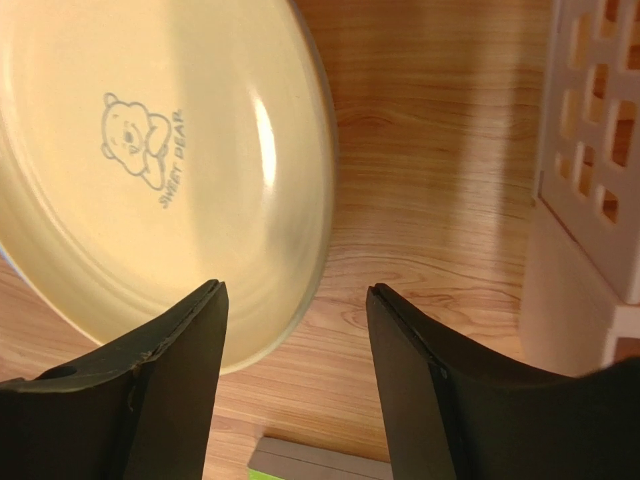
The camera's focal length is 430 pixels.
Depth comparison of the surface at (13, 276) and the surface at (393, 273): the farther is the surface at (13, 276).
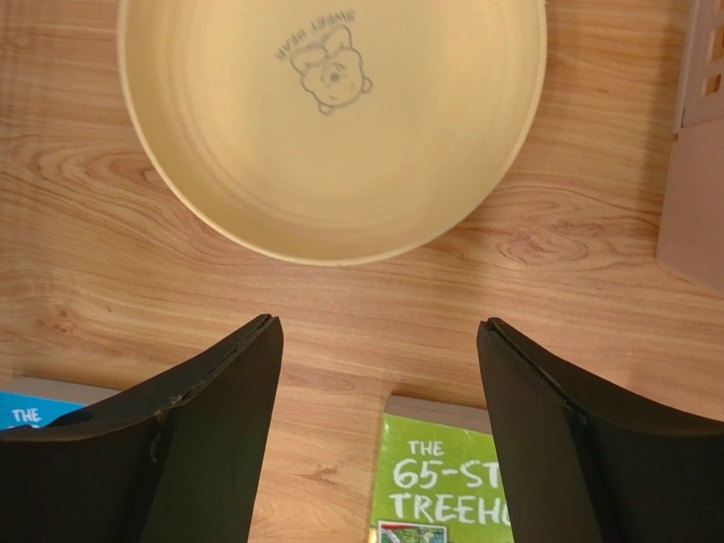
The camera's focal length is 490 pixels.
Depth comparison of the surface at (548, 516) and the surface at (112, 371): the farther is the surface at (112, 371).
